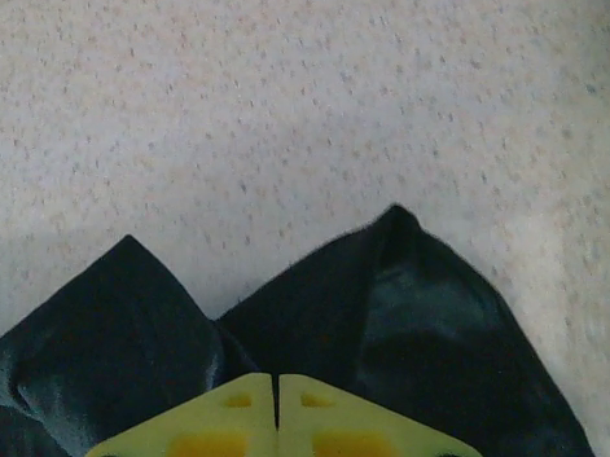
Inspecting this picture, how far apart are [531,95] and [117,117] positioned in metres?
0.249

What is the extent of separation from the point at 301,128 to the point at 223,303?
0.110 m

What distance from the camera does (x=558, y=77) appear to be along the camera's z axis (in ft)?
0.876

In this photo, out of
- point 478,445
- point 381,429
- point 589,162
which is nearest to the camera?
point 381,429

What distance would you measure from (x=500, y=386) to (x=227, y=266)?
0.497ft

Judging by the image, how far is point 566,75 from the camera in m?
0.266

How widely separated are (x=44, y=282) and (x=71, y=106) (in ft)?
0.398

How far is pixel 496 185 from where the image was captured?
26.4 cm

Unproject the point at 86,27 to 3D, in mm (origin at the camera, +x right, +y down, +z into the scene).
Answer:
(-157, -144, 348)

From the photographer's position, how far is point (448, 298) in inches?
9.83

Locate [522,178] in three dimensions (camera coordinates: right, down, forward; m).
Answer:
(0.109, -0.026, 0.262)

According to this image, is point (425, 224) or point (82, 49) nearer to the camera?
point (425, 224)

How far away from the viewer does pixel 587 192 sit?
25.4cm

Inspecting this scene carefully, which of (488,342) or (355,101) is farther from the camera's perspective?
(355,101)

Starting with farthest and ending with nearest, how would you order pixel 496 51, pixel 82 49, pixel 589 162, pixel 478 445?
1. pixel 82 49
2. pixel 496 51
3. pixel 589 162
4. pixel 478 445

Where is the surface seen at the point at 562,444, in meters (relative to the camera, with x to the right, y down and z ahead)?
(0.111, 0.093, 0.227)

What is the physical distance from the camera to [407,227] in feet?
0.862

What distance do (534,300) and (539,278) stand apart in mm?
11

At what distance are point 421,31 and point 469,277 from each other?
0.464 feet

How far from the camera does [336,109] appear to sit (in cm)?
29.2

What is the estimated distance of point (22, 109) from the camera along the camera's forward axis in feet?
1.139

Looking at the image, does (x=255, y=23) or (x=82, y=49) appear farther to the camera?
(x=82, y=49)

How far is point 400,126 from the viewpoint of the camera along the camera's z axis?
0.282 m
